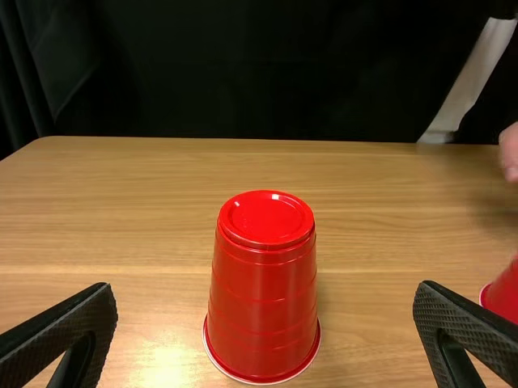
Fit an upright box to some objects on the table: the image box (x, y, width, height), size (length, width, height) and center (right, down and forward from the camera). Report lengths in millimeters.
1. red plastic cup: [203, 190, 118, 195]; [73, 72, 114]; [3, 70, 219] mm

